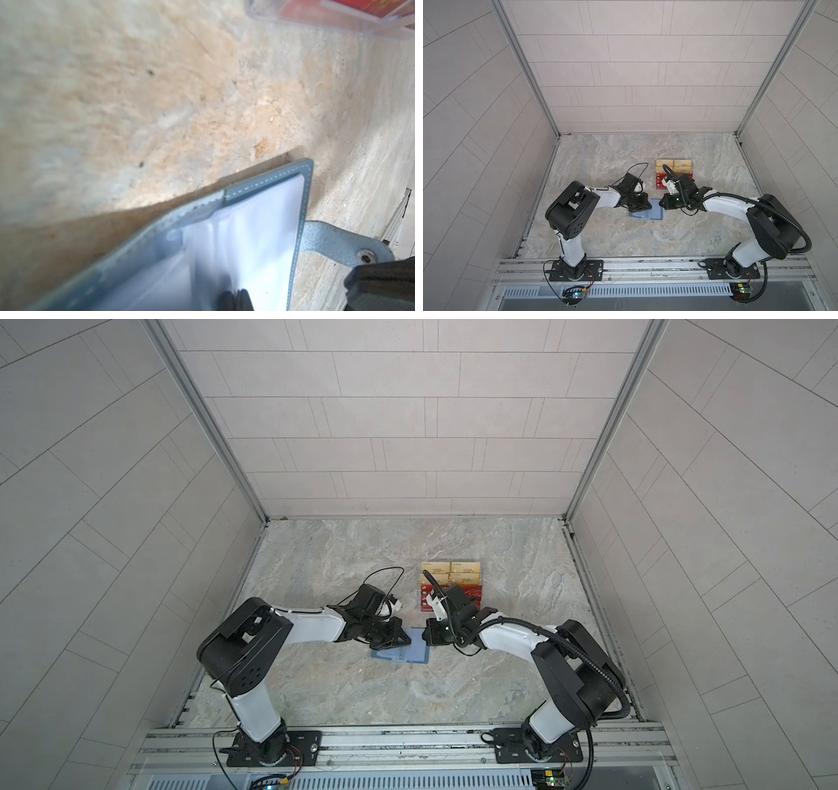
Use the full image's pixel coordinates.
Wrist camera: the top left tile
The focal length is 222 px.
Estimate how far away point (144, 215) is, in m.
0.063
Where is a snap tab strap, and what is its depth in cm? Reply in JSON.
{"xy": [324, 235], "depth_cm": 12.0}
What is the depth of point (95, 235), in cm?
5.5
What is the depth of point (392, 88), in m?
0.213
